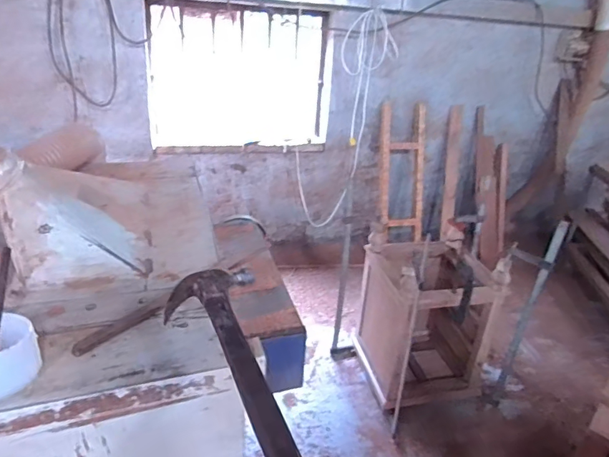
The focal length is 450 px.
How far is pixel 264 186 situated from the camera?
2.629 m

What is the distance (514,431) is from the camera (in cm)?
168.8

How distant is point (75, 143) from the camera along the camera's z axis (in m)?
1.192

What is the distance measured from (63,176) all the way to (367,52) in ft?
6.069

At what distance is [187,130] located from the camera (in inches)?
99.12

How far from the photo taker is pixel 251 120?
260.6cm

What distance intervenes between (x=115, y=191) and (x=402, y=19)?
1957 mm

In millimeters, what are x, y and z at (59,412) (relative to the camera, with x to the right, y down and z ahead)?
(-313, 235, 591)

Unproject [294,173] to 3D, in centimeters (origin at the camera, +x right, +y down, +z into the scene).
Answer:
(-5.9, -32.5, 264.1)

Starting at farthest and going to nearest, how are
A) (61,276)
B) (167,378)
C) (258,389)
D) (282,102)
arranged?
(282,102) → (61,276) → (167,378) → (258,389)

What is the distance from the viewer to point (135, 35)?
2.133 m

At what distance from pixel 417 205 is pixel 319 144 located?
70.5cm

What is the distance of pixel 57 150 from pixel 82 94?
1197 mm

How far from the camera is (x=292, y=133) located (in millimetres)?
2670

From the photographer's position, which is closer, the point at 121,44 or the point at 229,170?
the point at 121,44

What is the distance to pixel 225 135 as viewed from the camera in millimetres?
2604

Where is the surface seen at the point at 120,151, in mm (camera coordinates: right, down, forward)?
(-944, -397, 2338)

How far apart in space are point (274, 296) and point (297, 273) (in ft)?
4.886

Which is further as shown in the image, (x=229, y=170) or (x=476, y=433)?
(x=229, y=170)

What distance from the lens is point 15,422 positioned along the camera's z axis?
0.580 meters

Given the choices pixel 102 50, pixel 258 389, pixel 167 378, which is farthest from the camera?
pixel 102 50

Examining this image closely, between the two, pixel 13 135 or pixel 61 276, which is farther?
pixel 13 135

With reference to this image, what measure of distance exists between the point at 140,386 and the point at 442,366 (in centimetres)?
151.8
